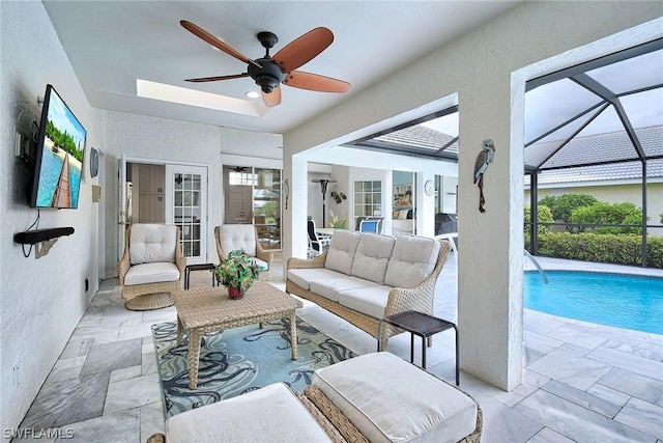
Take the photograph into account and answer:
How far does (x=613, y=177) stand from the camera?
23.5 ft

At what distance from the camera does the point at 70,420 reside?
5.90 ft

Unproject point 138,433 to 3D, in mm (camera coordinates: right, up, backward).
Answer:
(-1074, -1174, -1696)

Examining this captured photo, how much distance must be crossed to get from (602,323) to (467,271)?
2829mm

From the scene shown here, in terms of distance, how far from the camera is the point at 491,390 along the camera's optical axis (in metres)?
2.14

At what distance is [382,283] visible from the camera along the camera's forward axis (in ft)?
10.3

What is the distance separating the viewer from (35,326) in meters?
2.02

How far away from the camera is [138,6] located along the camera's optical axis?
2.20m

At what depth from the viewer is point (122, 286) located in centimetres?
350

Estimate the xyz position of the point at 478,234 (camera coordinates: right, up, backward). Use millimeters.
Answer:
(1128, -104, -2350)

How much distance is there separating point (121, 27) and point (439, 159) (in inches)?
259

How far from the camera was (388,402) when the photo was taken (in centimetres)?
119

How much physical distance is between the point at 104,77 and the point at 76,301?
245cm

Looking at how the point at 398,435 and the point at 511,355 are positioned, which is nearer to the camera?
the point at 398,435

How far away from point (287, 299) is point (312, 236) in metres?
4.27

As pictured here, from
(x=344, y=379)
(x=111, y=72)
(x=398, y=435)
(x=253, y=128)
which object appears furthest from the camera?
(x=253, y=128)

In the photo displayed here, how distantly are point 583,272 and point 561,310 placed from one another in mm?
2869

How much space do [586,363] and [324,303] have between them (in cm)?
229

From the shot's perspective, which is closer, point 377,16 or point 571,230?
point 377,16

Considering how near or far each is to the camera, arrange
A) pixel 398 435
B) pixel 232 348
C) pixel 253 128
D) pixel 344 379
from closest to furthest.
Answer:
pixel 398 435, pixel 344 379, pixel 232 348, pixel 253 128

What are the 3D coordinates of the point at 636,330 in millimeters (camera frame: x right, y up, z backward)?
(3428, -1222, -3430)

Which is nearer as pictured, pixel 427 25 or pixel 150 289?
pixel 427 25

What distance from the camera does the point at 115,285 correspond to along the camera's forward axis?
15.7ft
